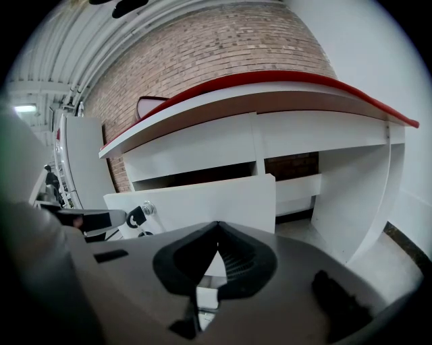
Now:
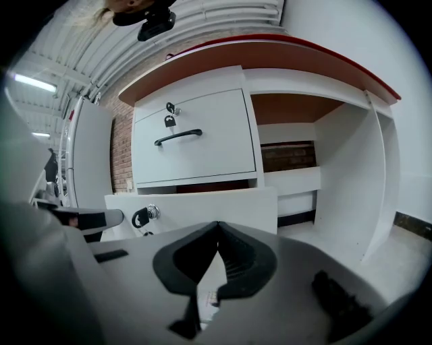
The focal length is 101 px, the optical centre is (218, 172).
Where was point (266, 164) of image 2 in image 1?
[269, 167]
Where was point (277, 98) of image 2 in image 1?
hidden
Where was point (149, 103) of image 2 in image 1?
[140, 162]
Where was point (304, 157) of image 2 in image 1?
[307, 159]
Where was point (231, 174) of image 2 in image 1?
hidden
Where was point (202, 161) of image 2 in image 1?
hidden
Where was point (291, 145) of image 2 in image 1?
hidden
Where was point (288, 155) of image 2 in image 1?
[290, 159]
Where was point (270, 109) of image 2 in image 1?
hidden
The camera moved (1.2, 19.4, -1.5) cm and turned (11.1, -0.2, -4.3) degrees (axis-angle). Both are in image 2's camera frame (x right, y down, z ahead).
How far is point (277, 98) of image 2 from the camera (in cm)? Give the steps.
Match in image 1: hidden, so can't triangulate
Depth ≈ 27.8 cm
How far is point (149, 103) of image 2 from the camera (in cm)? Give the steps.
Match in image 1: (140, 162)
Lens distortion: too large to triangulate
Depth ≈ 21.8 cm
